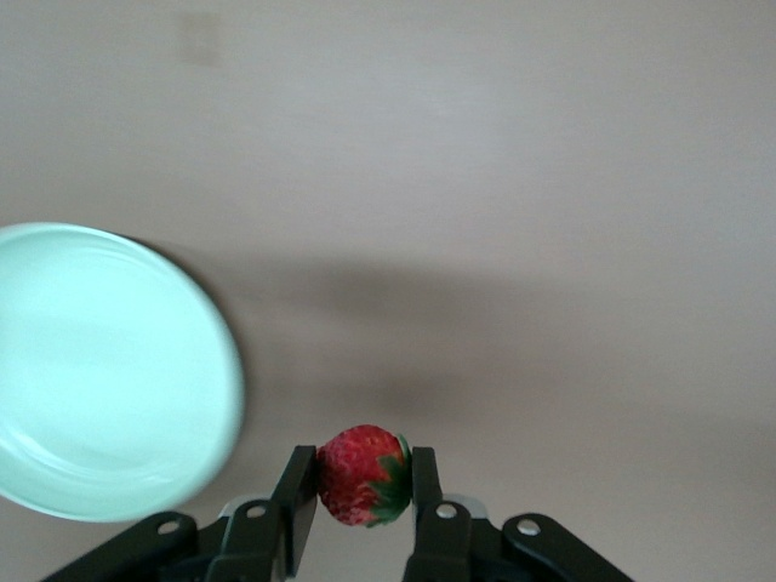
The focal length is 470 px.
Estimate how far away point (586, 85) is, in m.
0.277
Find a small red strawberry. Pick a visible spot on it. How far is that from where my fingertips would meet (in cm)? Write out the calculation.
Where the fingertips would meet: at (362, 473), depth ≈ 16.4 cm
Small red strawberry: at (365, 472), depth ≈ 14.8 cm
Forward = object depth − fingertip depth = 14.8 − 16.4 = -1.6 cm
Right of the fingertips ≈ 0.2 cm
Down from the fingertips ≈ -0.7 cm
Distance = √(forward² + right² + down²) = √((-1.6)² + 0.2² + (-0.7)²) = 1.8 cm
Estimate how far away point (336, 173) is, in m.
0.290
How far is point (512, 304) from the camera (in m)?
0.305
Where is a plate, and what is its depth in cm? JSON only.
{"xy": [123, 372], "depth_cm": 31.5}
